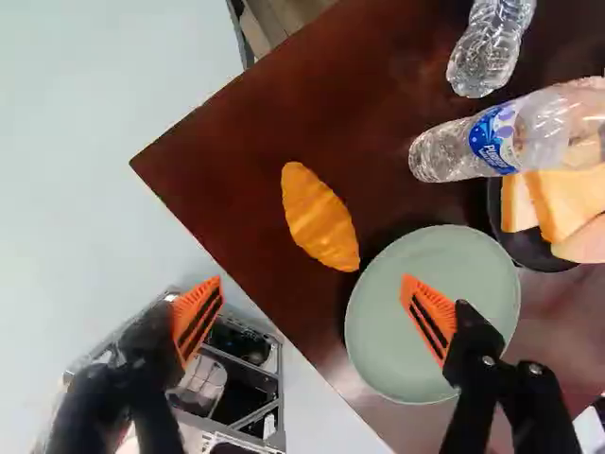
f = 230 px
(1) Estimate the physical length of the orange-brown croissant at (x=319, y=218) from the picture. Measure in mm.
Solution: 126 millimeters
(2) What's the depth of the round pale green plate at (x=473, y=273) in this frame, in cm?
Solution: 31.5 centimeters
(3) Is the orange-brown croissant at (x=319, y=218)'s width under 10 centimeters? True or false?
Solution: true
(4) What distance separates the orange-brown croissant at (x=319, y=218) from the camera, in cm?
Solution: 23.6 centimeters
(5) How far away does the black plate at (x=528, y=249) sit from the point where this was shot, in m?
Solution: 0.322 meters
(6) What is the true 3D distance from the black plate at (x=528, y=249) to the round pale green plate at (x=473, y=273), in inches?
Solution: 3.7 inches
